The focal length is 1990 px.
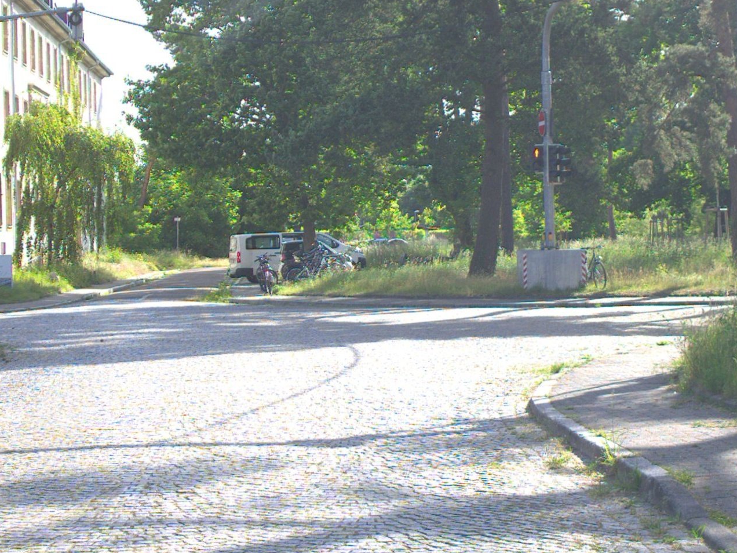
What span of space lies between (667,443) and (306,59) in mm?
49658

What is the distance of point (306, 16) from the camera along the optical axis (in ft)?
205

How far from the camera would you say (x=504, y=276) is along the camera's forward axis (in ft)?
175

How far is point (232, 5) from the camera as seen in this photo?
217ft

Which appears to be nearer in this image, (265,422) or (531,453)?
(531,453)

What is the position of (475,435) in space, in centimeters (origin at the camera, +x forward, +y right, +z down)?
(1579, 85, 125)

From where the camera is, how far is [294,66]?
65504 mm

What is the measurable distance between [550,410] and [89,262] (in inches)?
2360

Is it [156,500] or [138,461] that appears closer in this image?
[156,500]

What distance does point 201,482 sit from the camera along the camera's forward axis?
1251 centimetres

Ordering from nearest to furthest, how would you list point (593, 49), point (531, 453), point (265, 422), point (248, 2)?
point (531, 453)
point (265, 422)
point (593, 49)
point (248, 2)

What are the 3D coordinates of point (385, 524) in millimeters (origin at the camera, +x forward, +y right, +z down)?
(10703, 93, 1324)

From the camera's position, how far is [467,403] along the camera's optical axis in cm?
1865

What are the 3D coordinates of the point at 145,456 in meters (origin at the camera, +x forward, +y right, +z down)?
(14.13, -1.59, 1.28)

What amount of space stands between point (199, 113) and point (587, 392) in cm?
4809

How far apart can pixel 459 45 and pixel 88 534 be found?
4006 cm

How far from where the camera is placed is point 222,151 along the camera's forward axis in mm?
64577

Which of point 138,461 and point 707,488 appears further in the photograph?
point 138,461

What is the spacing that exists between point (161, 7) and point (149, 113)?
3527mm

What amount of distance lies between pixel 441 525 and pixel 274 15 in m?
55.0

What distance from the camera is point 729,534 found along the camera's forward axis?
10248 millimetres

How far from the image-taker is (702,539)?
10.4m

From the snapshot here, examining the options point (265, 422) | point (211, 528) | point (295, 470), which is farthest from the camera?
point (265, 422)
